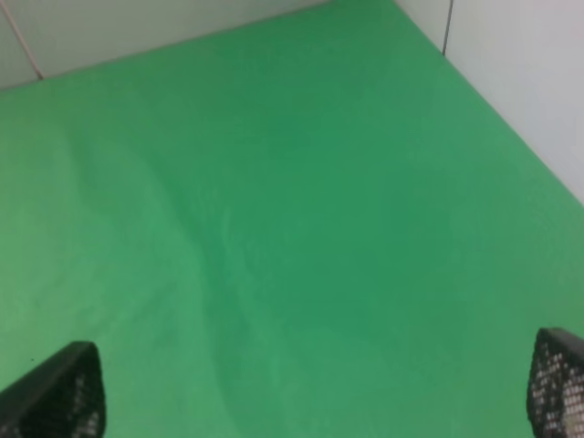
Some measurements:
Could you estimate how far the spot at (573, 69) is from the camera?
0.401 m.
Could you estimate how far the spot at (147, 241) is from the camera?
0.453 m.
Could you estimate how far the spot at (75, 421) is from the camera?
0.105 m.
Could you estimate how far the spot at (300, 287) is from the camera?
0.409 m.
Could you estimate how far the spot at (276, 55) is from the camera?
0.606 m.
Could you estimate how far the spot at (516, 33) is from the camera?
0.451 m.
